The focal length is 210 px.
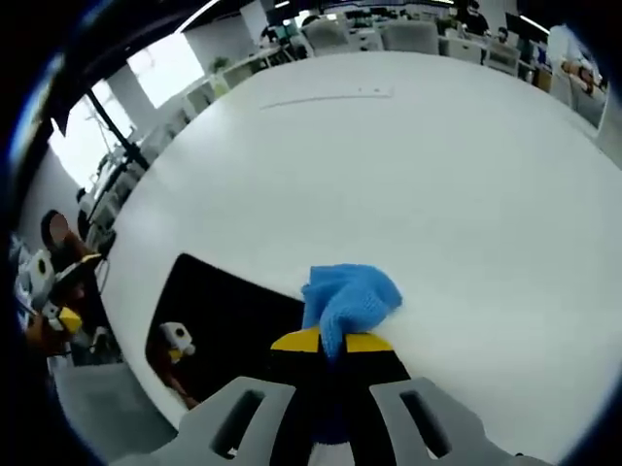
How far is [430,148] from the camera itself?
0.687 feet

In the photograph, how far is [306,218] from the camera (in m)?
0.20

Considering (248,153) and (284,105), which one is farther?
(284,105)

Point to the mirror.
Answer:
(228, 316)

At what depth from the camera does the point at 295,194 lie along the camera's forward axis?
8.59 inches

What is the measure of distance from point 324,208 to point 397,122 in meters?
0.18

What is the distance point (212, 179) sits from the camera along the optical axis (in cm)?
29.1

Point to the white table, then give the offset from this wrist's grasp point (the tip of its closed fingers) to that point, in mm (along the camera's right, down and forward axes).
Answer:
(407, 176), offset (78, -119, 67)

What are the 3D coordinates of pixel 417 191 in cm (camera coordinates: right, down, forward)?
(9.3, -4.5, 18.2)

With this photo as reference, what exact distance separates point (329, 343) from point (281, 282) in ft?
0.31

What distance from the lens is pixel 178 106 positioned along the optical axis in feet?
9.61

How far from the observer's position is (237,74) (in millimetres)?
2685

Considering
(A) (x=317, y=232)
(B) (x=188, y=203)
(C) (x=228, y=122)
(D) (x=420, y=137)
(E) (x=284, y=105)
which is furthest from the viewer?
(C) (x=228, y=122)

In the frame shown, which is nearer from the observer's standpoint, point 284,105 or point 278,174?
point 278,174

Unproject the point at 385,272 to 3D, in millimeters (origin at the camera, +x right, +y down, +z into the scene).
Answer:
(49, 27, 153)

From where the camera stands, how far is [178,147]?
48.8cm

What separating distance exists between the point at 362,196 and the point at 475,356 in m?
0.17

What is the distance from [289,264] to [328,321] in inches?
3.71

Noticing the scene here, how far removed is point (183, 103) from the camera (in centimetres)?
295.8
